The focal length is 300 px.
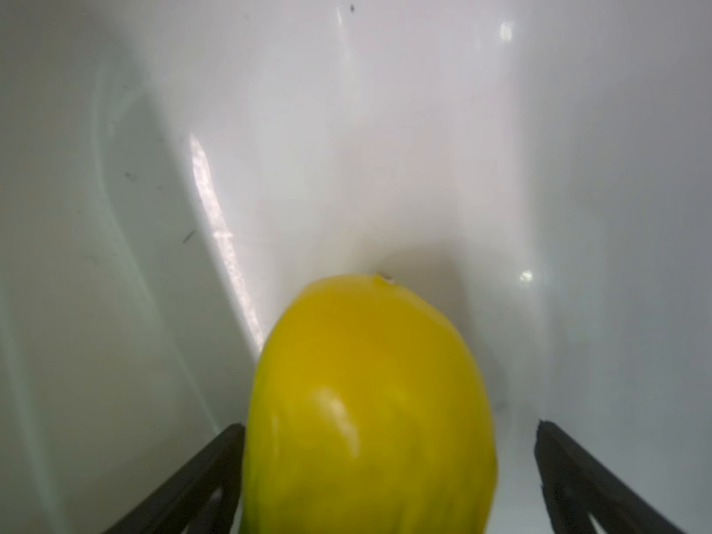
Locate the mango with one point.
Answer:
(373,406)

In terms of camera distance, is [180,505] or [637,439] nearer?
[180,505]

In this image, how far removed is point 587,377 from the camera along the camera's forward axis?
9.6 centimetres

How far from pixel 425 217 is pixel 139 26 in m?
0.08

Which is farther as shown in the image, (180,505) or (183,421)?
(183,421)

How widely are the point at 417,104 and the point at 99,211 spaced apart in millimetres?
91

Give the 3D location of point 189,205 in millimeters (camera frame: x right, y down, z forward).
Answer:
(-46, -16, 89)

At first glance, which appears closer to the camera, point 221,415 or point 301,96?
point 301,96

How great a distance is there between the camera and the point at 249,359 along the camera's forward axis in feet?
0.33

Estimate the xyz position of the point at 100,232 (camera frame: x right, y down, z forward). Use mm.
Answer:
(-71, -9, 92)

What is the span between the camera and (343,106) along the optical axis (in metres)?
0.08

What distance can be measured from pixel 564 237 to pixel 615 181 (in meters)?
0.02

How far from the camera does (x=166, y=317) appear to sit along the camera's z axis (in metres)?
0.10

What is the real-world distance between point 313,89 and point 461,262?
60mm

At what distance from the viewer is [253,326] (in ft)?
0.32

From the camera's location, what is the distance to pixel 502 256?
8.6 cm

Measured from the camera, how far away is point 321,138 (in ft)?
0.27

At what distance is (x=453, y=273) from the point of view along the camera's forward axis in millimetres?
89
